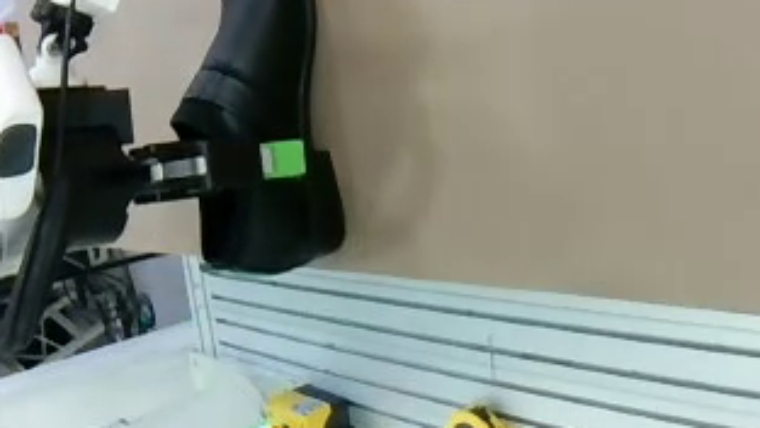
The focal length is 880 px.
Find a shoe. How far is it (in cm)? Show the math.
Pixel: (248, 93)
Endpoints: (190, 88), (313, 71)
Apparent size = sqrt((313 - 190)^2 + (88 - 71)^2) = 124 px
Physical size: about 8.5 cm
Distance = focal length * physical size / apparent size = 880 * 8.5 / 124 = 60.3 cm
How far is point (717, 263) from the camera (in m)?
0.422
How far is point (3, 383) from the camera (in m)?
2.055
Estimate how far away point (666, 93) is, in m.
0.421
